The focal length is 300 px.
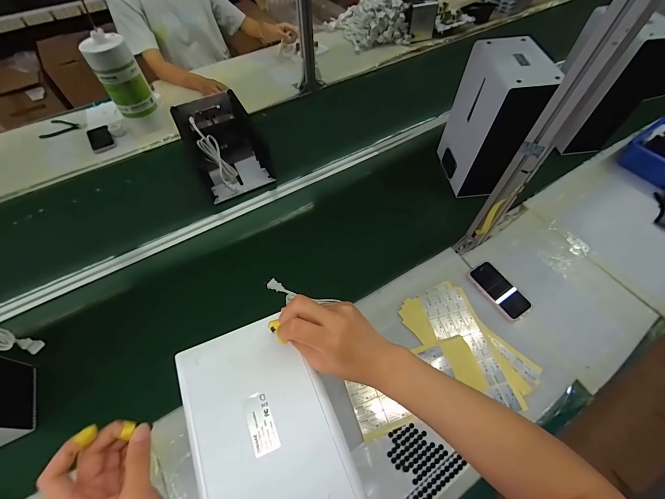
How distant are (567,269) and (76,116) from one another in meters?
1.69

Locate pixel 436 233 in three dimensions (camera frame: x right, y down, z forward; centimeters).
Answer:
(30.1, -4.7, 88.7)

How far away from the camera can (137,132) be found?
1091 millimetres

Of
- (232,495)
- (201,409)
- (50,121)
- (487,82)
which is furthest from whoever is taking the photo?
(50,121)

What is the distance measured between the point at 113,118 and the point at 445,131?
120.3 centimetres

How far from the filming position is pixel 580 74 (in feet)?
1.49

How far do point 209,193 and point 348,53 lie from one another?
94.0 cm

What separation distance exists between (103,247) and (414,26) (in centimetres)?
155.4

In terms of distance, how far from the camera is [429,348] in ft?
2.20

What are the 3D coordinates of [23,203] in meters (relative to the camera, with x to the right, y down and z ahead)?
(-0.925, -0.139, 0.913)

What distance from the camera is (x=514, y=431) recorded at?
30.7cm

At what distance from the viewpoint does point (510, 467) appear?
298 millimetres

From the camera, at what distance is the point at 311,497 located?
276mm

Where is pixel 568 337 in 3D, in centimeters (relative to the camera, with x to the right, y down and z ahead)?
(53.7, 19.9, 69.2)

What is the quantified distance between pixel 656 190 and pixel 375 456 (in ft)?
3.57

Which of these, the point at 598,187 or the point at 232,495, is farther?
the point at 598,187

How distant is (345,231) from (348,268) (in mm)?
138

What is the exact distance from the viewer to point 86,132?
109.5cm

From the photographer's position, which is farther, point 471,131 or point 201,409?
point 471,131

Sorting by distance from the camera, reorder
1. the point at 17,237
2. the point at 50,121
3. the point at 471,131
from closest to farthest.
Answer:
the point at 471,131 < the point at 17,237 < the point at 50,121

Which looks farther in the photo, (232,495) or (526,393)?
(526,393)

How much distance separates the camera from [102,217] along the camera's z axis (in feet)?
3.18

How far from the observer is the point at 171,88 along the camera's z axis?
1256 mm
